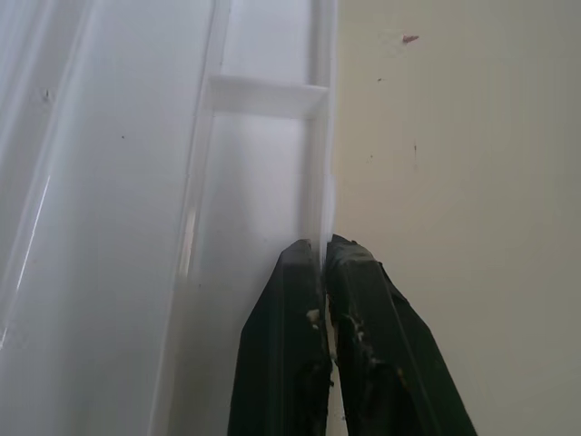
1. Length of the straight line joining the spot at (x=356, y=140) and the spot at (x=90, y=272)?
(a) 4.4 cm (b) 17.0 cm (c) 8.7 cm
c
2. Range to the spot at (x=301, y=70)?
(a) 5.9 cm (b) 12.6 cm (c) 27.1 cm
b
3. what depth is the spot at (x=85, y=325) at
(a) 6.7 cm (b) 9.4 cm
b
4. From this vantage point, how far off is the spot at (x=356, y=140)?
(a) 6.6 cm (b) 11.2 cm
b
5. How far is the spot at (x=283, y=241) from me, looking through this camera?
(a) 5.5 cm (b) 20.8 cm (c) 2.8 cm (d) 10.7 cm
d
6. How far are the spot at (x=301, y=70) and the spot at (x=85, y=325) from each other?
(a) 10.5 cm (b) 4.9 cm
a
